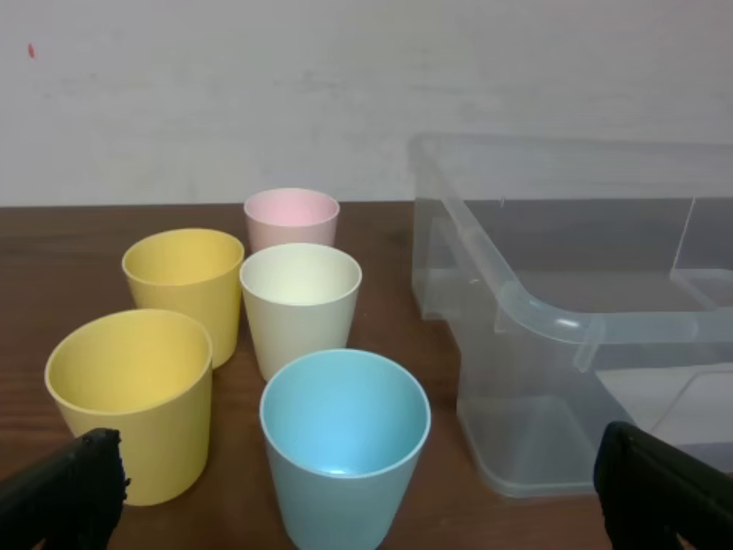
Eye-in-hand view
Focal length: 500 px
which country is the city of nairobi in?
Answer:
nairobi is in kenya.
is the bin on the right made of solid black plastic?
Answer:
no, it's clear plastic
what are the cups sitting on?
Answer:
a dark brown wooden surface
Tell me the distance between the blue cup at 345,443 and the point at 581,460. Measure in centimeters.
Answer:
13 centimeters.
What's the depth of the point at 5,103 in this frame in centimeters?
Answer:
50 centimeters.
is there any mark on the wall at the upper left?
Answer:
yes, there's a small red mark on the pale wall.
